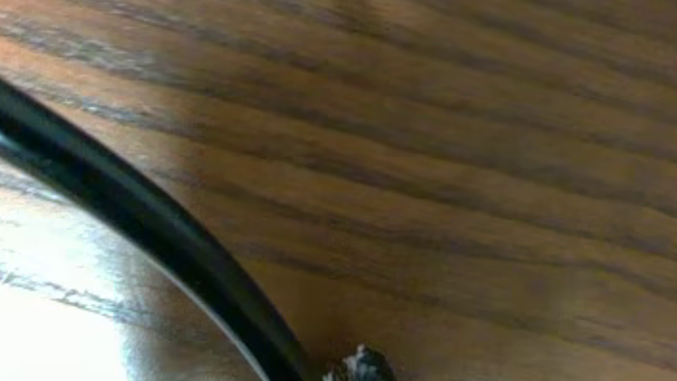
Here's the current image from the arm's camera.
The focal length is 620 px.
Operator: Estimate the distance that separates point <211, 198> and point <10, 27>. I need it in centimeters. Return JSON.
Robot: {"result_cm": 3.6}
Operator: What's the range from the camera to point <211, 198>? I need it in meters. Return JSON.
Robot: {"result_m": 0.092}
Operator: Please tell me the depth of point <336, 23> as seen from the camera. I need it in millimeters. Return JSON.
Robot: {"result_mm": 89}
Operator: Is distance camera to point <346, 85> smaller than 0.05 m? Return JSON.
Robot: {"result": false}
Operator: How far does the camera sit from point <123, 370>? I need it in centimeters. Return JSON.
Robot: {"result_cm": 9.5}
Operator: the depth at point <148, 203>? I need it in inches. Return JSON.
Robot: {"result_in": 2.6}
